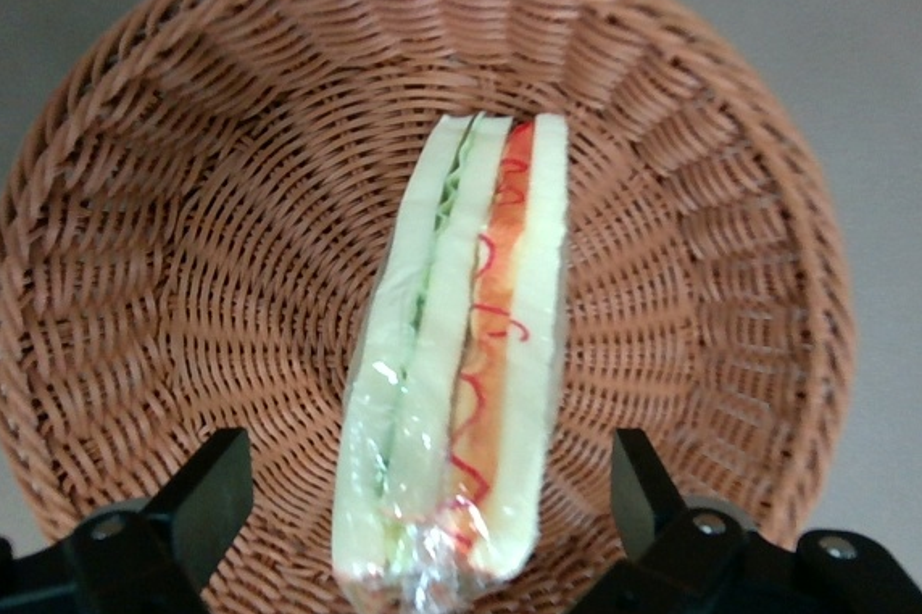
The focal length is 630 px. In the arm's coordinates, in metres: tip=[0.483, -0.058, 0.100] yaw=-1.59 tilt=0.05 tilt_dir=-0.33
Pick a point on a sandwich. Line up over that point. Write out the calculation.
Sandwich: at (463, 355)
Where the gripper would land: (445, 451)
Error right in the image ≈ 0.005 m
Error up in the image ≈ 0.025 m
Image right, in the arm's axes = (cos(yaw), sin(yaw)) = (cos(-1.59), sin(-1.59)) = (-0.019, -1.000)
Image up, in the arm's axes = (-sin(yaw), cos(yaw)) = (1.000, -0.019)
Move = error right × image right + error up × image up = 0.005 × (-0.019, -1.000) + 0.025 × (1.000, -0.019) = (0.025, -0.005) m
New position = tip + move = (0.483, -0.058) + (0.025, -0.005) = (0.508, -0.063) m
Length of the move = √(0.025² + (-0.005)²) = 0.025 m
Lined up already (within 0.02 m)? 0.025 ≥ 0.02, so no
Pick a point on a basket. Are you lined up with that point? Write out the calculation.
Basket: at (181, 261)
Where the gripper would land: (445, 451)
Error right in the image ≈ -0.111 m
Error up in the image ≈ 0.039 m
Image right, in the arm's axes = (cos(yaw), sin(yaw)) = (cos(-1.59), sin(-1.59)) = (-0.019, -1.000)
Image up, in the arm's axes = (-sin(yaw), cos(yaw)) = (1.000, -0.019)
Move = error right × image right + error up × image up = -0.111 × (-0.019, -1.000) + 0.039 × (1.000, -0.019) = (0.041, 0.110) m
New position = tip + move = (0.483, -0.058) + (0.041, 0.110) = (0.524, 0.052) m
Length of the move = √(0.041² + 0.110²) = 0.117 m
Lined up (within 0.02 m)? 0.117 ≥ 0.02, so no
